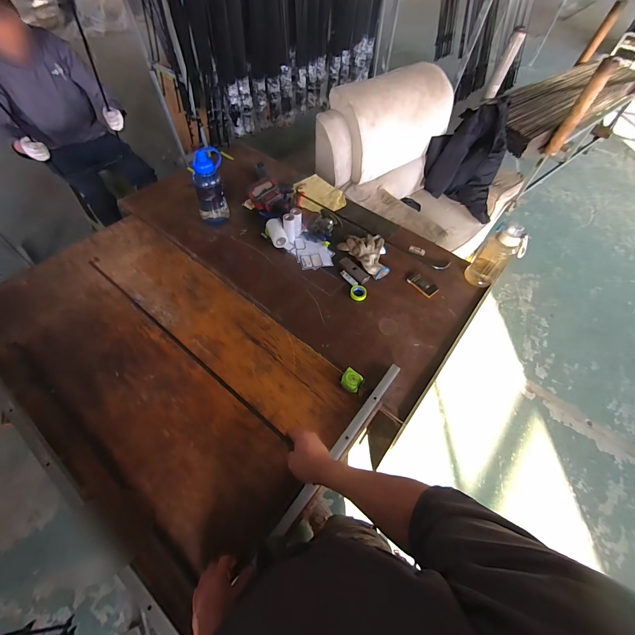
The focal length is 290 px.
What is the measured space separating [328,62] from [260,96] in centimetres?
75.3

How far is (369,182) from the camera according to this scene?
68.23 inches

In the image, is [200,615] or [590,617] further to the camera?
[200,615]

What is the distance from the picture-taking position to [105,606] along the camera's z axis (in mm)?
1093

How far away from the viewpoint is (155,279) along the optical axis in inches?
38.64

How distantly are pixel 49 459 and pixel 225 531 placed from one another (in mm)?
442

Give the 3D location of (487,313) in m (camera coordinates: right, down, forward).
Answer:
(1.058, -0.022, 1.819)

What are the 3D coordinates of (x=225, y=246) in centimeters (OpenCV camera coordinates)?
(-34.3, -26.2, 108.5)

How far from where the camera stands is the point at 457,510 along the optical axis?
0.363 metres

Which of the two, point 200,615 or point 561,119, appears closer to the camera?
point 200,615

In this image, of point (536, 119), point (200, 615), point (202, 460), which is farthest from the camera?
point (536, 119)

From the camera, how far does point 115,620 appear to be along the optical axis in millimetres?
1082

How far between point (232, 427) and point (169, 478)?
6.72 inches

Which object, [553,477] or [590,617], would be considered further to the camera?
[553,477]

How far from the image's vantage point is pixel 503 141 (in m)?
1.839

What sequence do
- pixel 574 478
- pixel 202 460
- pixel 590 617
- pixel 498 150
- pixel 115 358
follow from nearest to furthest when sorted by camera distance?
pixel 590 617, pixel 202 460, pixel 115 358, pixel 574 478, pixel 498 150

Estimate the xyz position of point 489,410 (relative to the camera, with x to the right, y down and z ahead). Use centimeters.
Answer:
(90.1, 48.7, 152.9)

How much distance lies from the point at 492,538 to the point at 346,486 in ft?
0.889

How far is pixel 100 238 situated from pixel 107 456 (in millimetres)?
770

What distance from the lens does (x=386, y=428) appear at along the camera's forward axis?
1.443m

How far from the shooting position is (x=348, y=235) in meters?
1.132

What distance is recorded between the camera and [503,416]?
150.5 centimetres

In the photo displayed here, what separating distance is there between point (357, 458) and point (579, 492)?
3.364 ft
